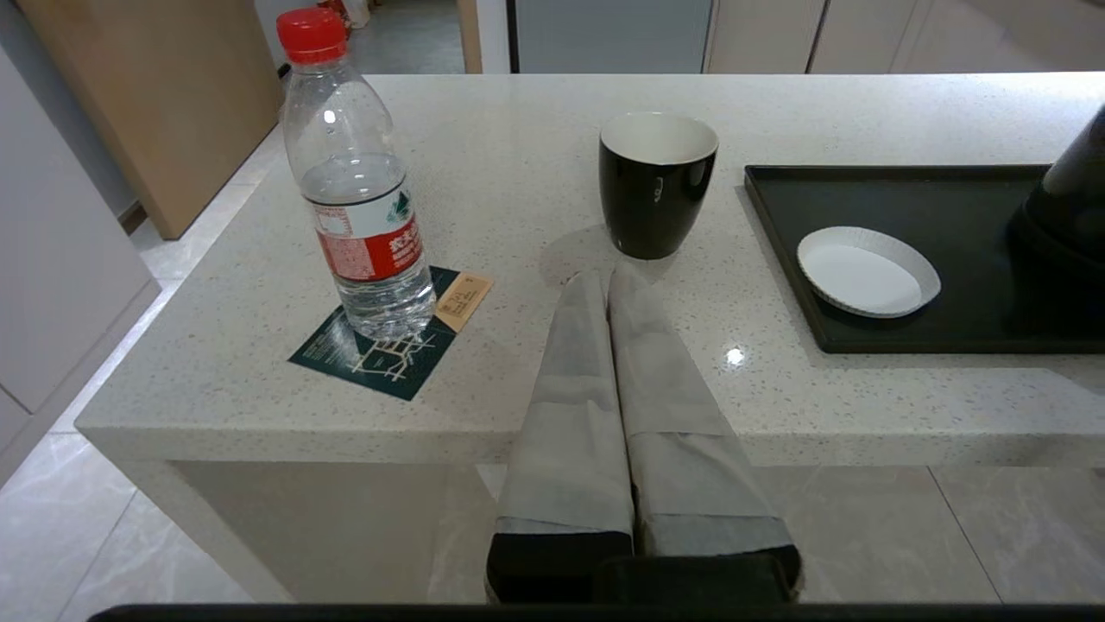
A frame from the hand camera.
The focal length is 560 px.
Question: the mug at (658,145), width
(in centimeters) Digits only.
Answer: 8.1

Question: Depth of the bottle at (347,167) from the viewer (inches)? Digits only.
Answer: 12.3

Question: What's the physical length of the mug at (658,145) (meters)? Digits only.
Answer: 0.123

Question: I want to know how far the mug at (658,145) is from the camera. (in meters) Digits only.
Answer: 0.479

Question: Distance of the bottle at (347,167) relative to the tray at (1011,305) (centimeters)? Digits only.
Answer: 48.7

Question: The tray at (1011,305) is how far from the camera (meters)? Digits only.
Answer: 0.429

